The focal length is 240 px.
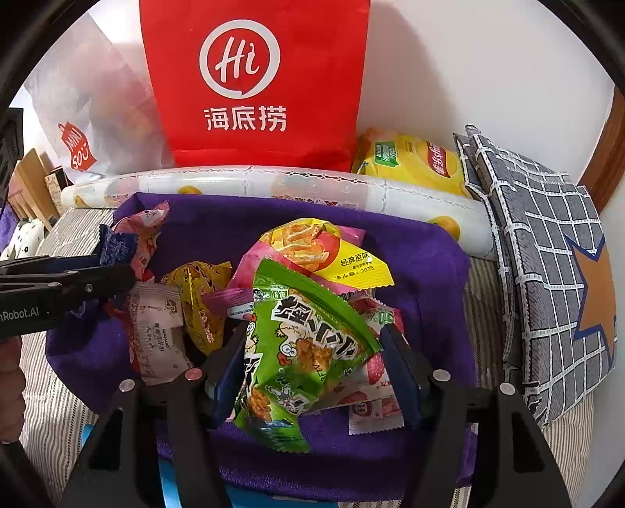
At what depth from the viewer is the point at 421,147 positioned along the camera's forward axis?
260 millimetres

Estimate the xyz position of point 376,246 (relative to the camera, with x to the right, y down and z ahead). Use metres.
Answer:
(0.051, -0.016, 0.203)

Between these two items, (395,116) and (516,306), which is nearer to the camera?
(516,306)

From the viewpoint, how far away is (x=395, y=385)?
0.081m

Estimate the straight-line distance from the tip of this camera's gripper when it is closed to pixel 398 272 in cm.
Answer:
9.6

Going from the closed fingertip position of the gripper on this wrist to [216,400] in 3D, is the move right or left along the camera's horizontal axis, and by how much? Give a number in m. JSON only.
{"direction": "left", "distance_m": 0.034}

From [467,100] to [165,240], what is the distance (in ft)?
1.347

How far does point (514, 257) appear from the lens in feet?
0.465

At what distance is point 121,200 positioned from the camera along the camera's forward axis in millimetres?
219

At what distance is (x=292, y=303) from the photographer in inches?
3.83

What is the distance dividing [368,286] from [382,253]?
8.8cm

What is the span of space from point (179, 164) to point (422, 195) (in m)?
0.291

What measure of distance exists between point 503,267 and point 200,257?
27.8cm

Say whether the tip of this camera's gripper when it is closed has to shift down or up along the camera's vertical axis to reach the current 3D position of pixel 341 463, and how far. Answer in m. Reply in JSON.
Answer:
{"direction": "down", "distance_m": 0.087}

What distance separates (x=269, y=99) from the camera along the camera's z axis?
0.587 feet

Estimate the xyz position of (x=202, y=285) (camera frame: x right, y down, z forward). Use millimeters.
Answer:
(-67, 11, 130)

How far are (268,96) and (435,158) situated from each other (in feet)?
0.684

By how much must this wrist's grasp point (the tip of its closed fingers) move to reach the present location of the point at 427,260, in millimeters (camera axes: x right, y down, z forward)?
(89, -41, 52)

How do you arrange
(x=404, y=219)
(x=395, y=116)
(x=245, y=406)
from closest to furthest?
(x=245, y=406) → (x=404, y=219) → (x=395, y=116)

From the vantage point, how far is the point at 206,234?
21.8cm

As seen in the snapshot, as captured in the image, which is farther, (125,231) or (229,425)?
(125,231)

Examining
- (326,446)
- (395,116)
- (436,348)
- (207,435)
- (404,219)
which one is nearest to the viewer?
(207,435)

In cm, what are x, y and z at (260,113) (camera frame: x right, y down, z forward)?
(-5.5, -14.6, 19.3)

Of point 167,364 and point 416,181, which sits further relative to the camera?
point 416,181

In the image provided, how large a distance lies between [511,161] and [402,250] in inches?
8.05

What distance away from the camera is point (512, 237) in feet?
0.471

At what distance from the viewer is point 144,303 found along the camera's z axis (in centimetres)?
12.5
